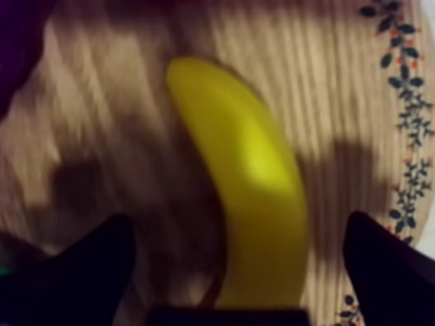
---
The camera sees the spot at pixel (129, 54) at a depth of 11.9 centimetres.
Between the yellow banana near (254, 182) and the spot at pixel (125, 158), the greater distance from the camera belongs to the spot at pixel (125, 158).
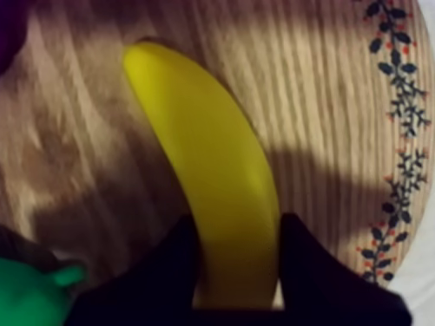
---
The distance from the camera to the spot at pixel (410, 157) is 13.0 centimetres.
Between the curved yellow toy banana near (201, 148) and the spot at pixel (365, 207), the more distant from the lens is the spot at pixel (365, 207).
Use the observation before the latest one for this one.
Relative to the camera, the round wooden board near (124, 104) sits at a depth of 12.4 centimetres.
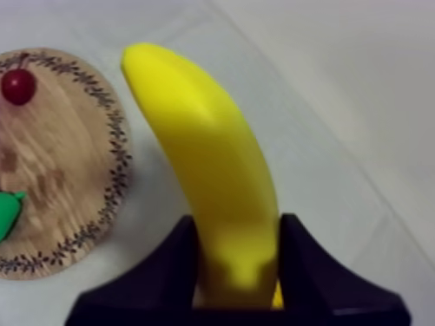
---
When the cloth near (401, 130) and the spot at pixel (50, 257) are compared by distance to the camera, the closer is the spot at pixel (50, 257).
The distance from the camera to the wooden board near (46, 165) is 38.7 centimetres.
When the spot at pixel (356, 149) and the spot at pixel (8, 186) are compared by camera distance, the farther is the spot at pixel (356, 149).
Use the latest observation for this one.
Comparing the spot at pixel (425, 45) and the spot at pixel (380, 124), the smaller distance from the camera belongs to the spot at pixel (425, 45).
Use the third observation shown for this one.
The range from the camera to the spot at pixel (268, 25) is 47.5 centimetres.
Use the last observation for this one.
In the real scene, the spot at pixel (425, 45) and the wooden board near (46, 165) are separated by 49.6 centimetres, point to point.
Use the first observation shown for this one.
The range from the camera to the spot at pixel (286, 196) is 10.5 centimetres.
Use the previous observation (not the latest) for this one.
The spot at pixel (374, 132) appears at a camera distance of 12.7 centimetres.
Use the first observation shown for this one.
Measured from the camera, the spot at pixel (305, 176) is 13.8 centimetres away.
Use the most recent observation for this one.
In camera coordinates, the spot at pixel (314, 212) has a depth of 47.7 centimetres.
